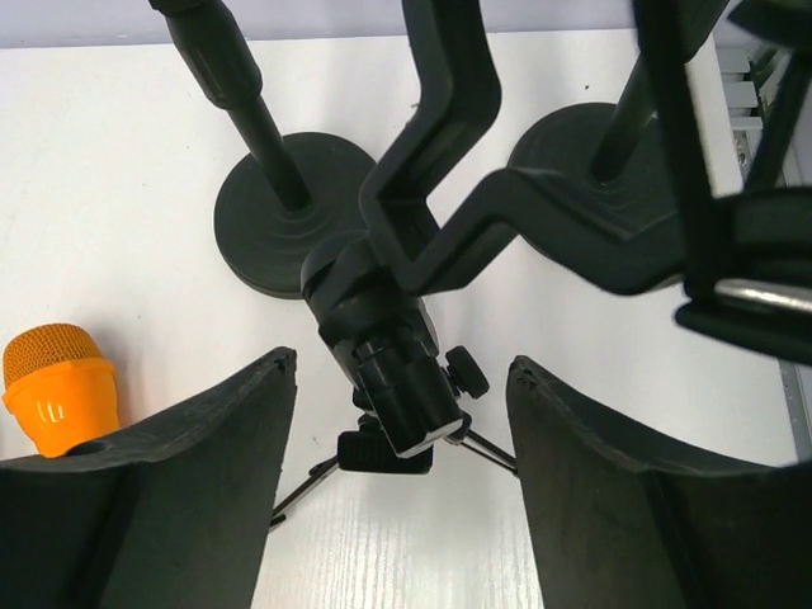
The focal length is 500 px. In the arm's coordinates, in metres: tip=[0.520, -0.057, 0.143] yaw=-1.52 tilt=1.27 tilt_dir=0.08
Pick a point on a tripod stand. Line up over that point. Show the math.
Tripod stand: at (393, 381)
Spot straight below the gripper: (398, 363)
Offset right in the picture: about 0.007 m
Offset up in the picture: about -0.023 m
Picture right, in the arm's axes = (cos(yaw), sin(yaw)) = (cos(-1.52), sin(-1.52)) = (0.051, -0.999)
Picture up, in the arm's axes = (-sin(yaw), cos(yaw)) = (0.999, 0.051)
Move = offset right * picture right + offset up * picture up = 0.007 * (0.051, -0.999) + (-0.023) * (0.999, 0.051) = (-0.023, -0.008) m
Goal = tip + move = (0.520, -0.057) + (-0.023, -0.008) = (0.497, -0.065) m
Distance to move = sqrt((-0.023)^2 + (-0.008)^2) = 0.024 m
Lined up before moving (within 0.02 m)? 0.024 >= 0.02, so no
